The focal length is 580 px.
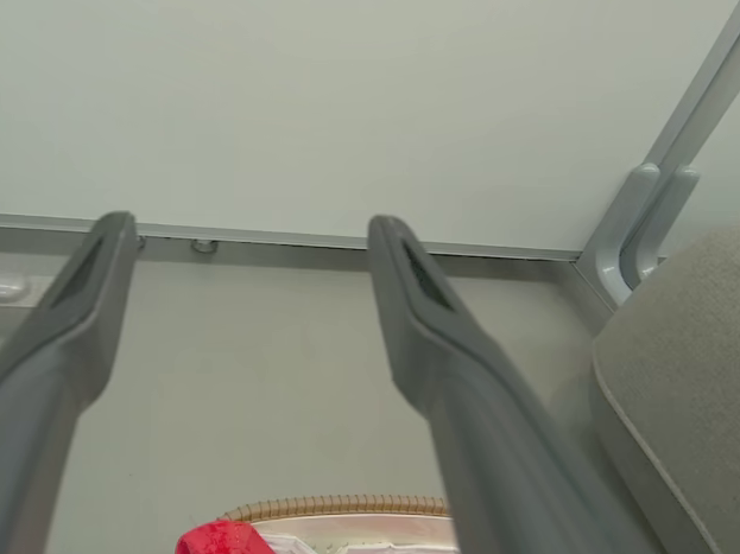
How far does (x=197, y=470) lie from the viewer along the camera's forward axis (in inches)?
22.79

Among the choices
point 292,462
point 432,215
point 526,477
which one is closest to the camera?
point 526,477

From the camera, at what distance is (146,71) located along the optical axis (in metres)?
0.562

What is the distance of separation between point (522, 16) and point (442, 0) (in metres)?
0.098

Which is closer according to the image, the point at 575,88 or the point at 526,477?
the point at 526,477

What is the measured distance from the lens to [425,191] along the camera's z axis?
2.577 feet

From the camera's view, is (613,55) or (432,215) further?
(432,215)

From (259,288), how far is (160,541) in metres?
0.357

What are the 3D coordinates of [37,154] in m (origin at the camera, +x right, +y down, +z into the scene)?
(-0.376, -0.137, 0.587)

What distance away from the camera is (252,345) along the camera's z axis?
2.345ft

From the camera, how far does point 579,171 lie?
0.835m

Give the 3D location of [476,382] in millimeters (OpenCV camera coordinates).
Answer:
(13, 13, 80)

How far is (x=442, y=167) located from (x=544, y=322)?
0.975 ft

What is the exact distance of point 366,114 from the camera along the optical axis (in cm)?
68.1

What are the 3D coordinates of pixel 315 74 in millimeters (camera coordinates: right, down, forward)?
(-57, -226, 625)

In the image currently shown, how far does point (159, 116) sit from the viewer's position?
1.977 ft

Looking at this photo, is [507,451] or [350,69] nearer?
[507,451]

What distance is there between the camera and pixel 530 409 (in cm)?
7.7

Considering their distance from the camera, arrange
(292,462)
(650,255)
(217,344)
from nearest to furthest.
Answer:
(292,462) → (217,344) → (650,255)

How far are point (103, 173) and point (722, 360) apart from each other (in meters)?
0.632

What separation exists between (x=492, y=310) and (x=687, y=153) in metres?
0.333

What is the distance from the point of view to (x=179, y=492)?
1.822 ft

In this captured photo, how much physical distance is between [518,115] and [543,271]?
1.131 feet
